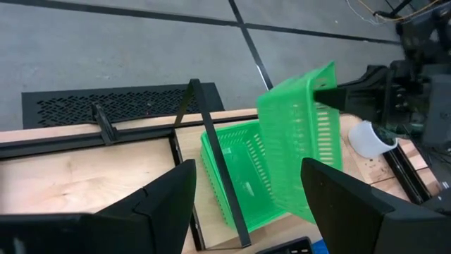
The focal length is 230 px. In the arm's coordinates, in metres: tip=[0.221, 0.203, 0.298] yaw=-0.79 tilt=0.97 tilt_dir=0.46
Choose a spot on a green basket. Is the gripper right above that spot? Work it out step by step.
Green basket: pixel (299, 123)
Spot straight below the gripper: (152, 238)
Gap right in the picture ≈ 0.099 m
Gap up in the picture ≈ 0.090 m
Picture right, in the arm's axes = (cos(yaw), sin(yaw)) = (cos(-0.79), sin(-0.79)) = (0.704, -0.710)
Picture up, in the arm's axes = (-sin(yaw), cos(yaw)) = (0.710, 0.704)
Move = gap right * picture right + gap up * picture up = 0.099 * (0.704, -0.710) + 0.090 * (0.710, 0.704) = (0.134, -0.007) m
Target = tip + move = (0.221, 0.203) + (0.134, -0.007) = (0.355, 0.196) m
Distance to move = sqrt(0.134^2 + (-0.007)^2) = 0.134 m
Lined up (within 0.02 m)? 0.134 >= 0.02, so no
